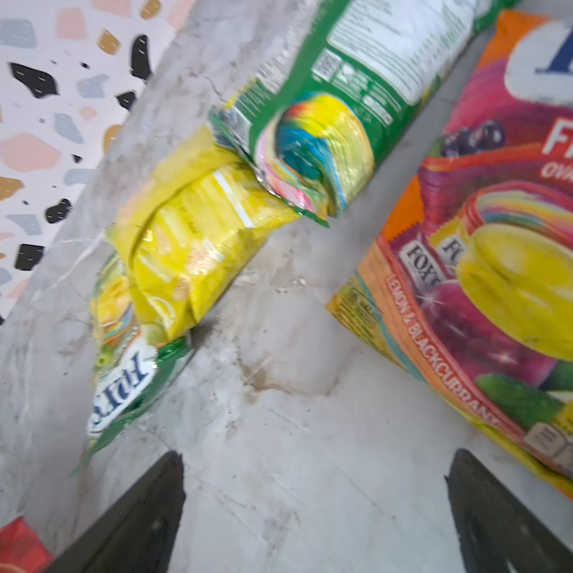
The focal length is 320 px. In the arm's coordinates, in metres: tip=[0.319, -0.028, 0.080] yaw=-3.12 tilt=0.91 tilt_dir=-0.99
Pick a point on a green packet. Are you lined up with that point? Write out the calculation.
Green packet: at (123, 382)
Spot straight below the gripper: (400, 438)
Error right in the picture ≈ -0.194 m
Error up in the picture ≈ 0.022 m
Picture right, in the arm's axes = (cos(yaw), sin(yaw)) = (cos(-3.12), sin(-3.12)) = (-1.000, -0.022)
Picture up, in the arm's axes = (-sin(yaw), cos(yaw)) = (0.022, -1.000)
Move = error right × picture right + error up × picture up = -0.194 × (-1.000, -0.022) + 0.022 × (0.022, -1.000) = (0.194, -0.018) m
Goal = tip + move = (0.319, -0.028) + (0.194, -0.018) = (0.513, -0.046) m
Distance to move = √(0.194² + (-0.018)²) = 0.195 m
Lined up (within 0.02 m)? 0.195 ≥ 0.02, so no
